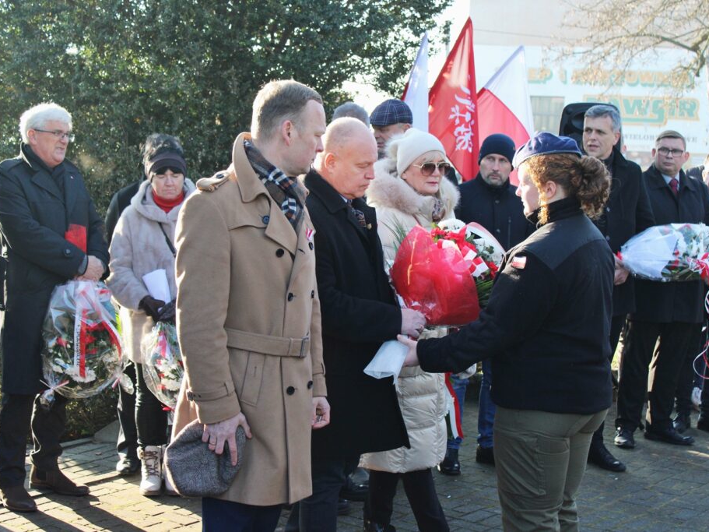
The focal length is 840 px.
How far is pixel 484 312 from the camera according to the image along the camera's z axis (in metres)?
3.35

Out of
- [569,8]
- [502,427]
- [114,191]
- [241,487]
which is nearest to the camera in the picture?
[241,487]

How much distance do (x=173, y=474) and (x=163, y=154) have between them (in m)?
2.97

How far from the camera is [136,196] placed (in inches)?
212

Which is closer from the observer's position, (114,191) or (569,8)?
(114,191)

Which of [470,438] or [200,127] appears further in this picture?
[200,127]

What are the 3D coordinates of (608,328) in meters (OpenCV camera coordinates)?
(1.04, 0.26, 3.43)

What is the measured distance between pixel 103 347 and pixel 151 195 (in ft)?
3.31

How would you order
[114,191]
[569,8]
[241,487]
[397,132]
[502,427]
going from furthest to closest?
[569,8] → [114,191] → [397,132] → [502,427] → [241,487]

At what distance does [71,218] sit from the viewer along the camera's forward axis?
16.9 ft

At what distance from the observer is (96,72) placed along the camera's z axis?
26.2 ft

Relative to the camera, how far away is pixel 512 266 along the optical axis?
10.9 ft

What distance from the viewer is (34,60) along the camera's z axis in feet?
25.9

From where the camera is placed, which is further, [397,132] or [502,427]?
[397,132]

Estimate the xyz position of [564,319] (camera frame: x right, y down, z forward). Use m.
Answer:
(0.82, 0.21, 3.27)

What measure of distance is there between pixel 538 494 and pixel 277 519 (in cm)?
101

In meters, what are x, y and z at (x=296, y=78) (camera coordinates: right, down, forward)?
(-0.58, -1.86, 8.34)

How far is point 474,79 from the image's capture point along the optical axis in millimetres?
8191

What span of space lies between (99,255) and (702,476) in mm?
4334

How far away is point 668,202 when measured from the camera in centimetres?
635

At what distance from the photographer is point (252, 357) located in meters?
2.86

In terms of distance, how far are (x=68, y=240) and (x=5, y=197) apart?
17.2 inches

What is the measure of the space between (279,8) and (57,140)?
11.7ft
